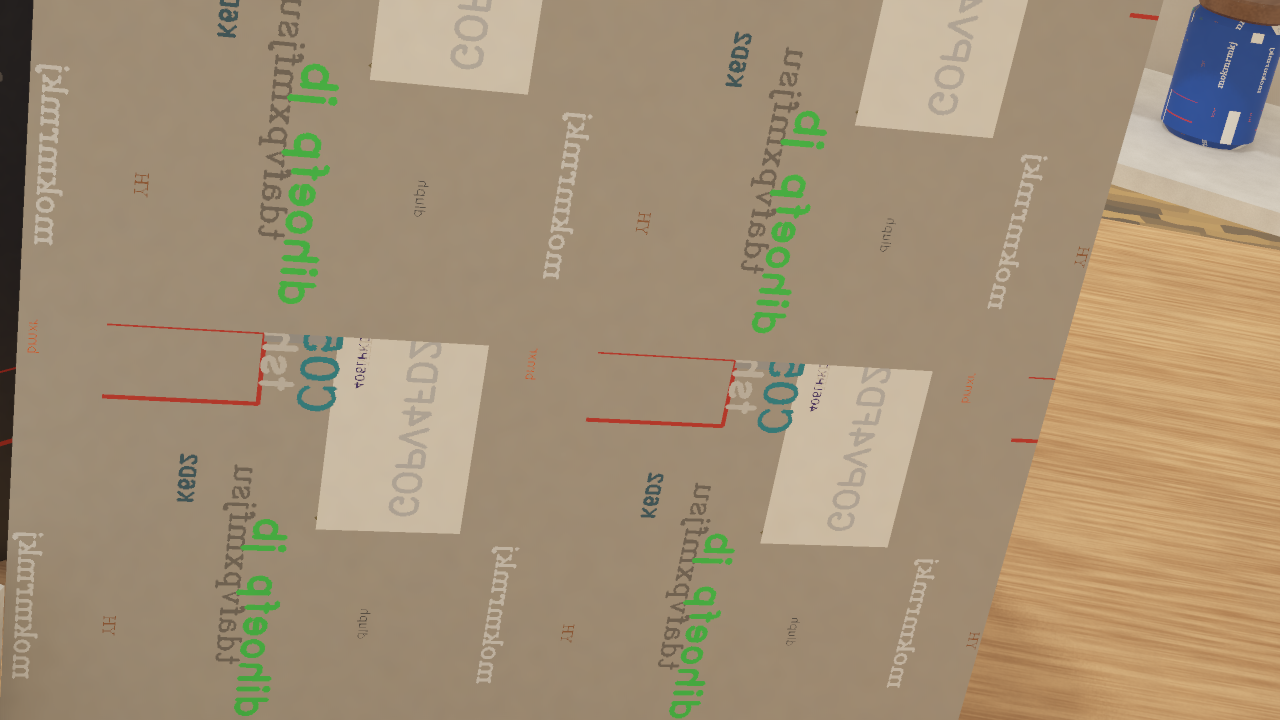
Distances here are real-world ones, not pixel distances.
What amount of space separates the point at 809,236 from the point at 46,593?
11.8 cm

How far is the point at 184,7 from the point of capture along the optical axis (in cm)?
25.1

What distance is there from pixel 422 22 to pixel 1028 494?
0.997 ft

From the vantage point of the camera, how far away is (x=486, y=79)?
26.4cm

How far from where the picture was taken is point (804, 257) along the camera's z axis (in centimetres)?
28.6

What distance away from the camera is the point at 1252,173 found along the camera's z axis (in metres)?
1.414

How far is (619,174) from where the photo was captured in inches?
10.79

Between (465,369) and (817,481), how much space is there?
5.8 centimetres

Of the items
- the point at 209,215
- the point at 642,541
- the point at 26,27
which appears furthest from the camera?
the point at 26,27

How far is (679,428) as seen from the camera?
294mm

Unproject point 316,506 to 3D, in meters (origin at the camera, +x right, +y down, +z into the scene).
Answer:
(-0.046, 0.021, 0.286)

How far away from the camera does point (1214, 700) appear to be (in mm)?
445

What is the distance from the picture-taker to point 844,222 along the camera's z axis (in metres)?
0.285

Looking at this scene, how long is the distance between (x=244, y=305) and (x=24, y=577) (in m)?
0.051

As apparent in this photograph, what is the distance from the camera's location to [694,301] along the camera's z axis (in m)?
0.285

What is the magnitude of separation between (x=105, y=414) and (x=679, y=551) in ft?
0.285

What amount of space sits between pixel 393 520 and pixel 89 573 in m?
0.043

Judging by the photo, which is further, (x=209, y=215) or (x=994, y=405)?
(x=994, y=405)

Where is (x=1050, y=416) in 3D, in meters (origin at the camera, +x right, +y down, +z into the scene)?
(0.116, 0.016, 0.570)

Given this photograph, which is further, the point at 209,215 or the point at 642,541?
the point at 642,541

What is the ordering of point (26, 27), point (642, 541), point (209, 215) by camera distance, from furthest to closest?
1. point (26, 27)
2. point (642, 541)
3. point (209, 215)

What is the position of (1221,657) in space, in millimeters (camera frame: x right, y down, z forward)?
(134, 68, 463)
